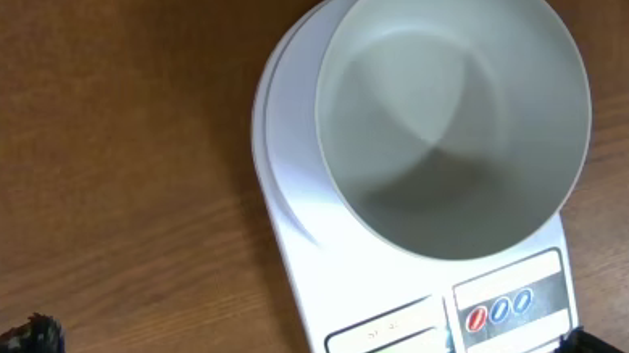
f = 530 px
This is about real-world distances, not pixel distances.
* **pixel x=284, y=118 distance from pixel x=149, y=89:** 8 centimeters.
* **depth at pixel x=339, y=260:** 26 centimeters.
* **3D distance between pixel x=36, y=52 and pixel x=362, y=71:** 16 centimeters.
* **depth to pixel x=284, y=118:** 24 centimeters.
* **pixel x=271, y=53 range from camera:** 28 centimeters.
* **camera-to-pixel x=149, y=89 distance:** 26 centimeters.
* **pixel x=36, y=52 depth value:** 25 centimeters.
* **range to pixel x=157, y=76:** 27 centimeters.
